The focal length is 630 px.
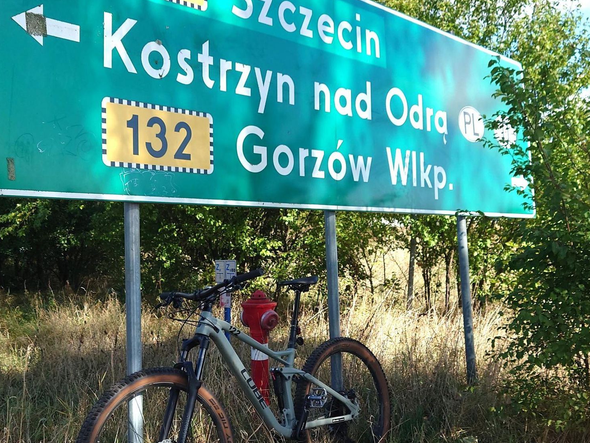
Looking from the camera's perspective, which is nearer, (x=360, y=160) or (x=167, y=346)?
(x=360, y=160)

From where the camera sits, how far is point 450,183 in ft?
15.9

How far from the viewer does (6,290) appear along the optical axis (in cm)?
1445

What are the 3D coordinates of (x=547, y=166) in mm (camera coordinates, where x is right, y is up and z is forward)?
(1427, 310, 3551)

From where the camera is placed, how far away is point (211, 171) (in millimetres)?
3209

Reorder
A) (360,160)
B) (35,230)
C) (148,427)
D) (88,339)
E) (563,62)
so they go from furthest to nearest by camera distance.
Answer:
(35,230) > (563,62) > (88,339) > (360,160) > (148,427)

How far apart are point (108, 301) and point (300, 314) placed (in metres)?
3.07

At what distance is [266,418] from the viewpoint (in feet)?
10.7

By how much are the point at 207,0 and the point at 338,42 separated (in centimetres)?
108

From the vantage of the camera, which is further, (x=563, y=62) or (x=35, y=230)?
(x=35, y=230)

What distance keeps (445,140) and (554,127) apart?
1.38m

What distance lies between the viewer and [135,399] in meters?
2.78

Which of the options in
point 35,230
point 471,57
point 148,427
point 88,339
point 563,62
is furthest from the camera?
point 35,230

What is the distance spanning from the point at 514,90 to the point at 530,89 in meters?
0.16

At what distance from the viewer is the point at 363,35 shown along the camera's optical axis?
4.29 metres

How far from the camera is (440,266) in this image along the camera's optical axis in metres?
10.1

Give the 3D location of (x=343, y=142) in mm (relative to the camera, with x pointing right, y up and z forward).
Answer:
(314, 505, 4046)

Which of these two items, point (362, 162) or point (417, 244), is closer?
point (362, 162)

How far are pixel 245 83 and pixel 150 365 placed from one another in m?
2.83

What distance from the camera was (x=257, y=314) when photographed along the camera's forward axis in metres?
3.70

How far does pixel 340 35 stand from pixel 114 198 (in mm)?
2042

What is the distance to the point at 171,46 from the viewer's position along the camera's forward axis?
312 centimetres

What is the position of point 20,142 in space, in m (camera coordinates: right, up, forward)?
(-1.11, 0.32, 2.54)
